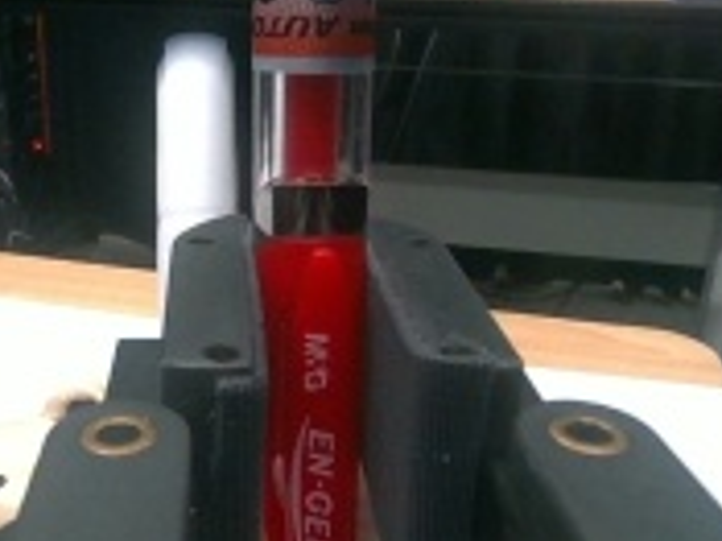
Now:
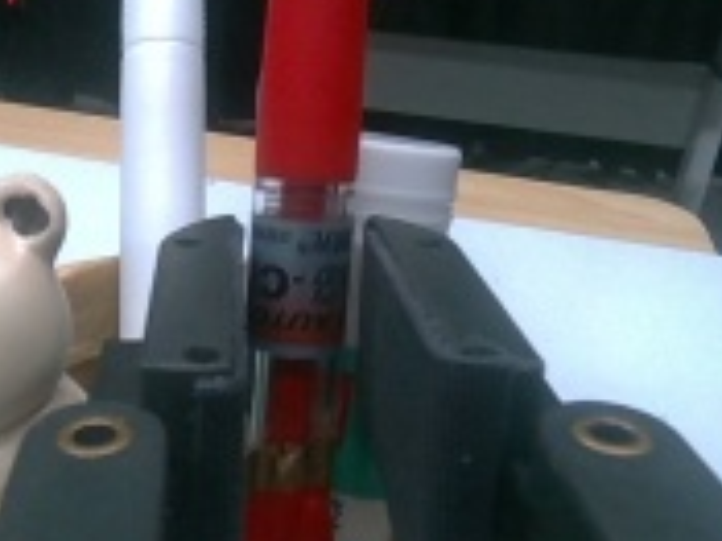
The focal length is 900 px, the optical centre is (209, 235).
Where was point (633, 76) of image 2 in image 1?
[648, 199]
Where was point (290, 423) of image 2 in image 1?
moved
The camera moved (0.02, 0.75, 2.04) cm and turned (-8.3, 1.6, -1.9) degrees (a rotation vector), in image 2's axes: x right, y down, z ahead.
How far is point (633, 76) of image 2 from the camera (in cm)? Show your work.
Match in image 1: (648, 199)
Lens distortion: small
With the camera's turn undone = (648, 199) rotated by (8.3, -1.6, 1.9) degrees = (627, 82)
Disparity in x = 627 - 633 = -6 px, too small to triangulate
Depth by eye: about 158.8 cm
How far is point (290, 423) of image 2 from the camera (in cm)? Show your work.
Match in image 1: it moved, so can't triangulate
Depth by eye: about 9.4 cm
